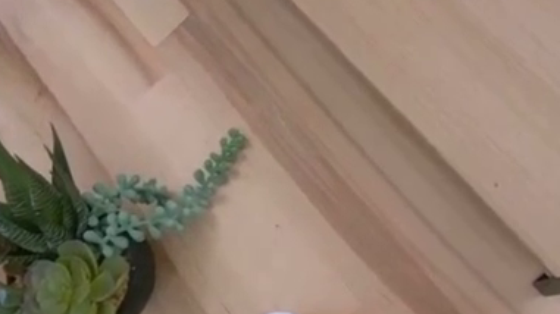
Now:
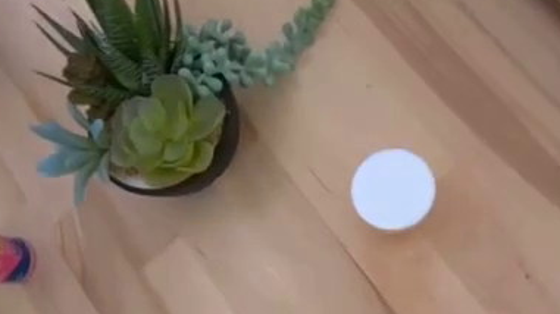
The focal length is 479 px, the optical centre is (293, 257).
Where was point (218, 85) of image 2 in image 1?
[124, 243]
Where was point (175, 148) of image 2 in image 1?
[79, 311]
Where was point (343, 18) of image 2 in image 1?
[252, 159]
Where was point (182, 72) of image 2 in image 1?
[88, 235]
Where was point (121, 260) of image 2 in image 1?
out of view
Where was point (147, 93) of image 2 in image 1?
[55, 255]
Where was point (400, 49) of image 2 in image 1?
[305, 191]
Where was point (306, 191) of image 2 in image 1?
out of view
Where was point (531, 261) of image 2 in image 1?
out of view
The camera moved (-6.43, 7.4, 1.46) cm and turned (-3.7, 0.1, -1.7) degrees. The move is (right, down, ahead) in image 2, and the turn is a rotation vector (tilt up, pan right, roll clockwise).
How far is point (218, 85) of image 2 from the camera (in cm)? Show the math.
Same point in image 1: (124, 243)
Lens distortion: small
With the camera's turn undone = (124, 243) rotated by (3.7, -0.1, 1.7) degrees = (123, 207)
Parallax in y = 207 − 85 = 122 px
Pixels from centre = 207 − 257 = -50 px
Depth = (focal length × move down − pixels from centre × move ahead) / parallax = (479 × 7.4 − (-50) × 1.46) / 122 = (3544.6 − (-73)) / 122 = 3617.6 / 122 = 29.7 cm
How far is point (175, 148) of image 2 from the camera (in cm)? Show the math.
Same point in image 1: (79, 311)
Lens distortion: small
With the camera's turn undone = (79, 311) rotated by (3.7, -0.1, 1.7) degrees = (78, 274)
Parallax in y = 274 − 148 = 126 px
Pixels from centre = 274 − 257 = 17 px
Depth = (focal length × move down − pixels from centre × move ahead) / parallax = (479 × 7.4 − 17 × 1.46) / 126 = (3544.6 − 24.82) / 126 = 3519.78 / 126 = 27.9 cm
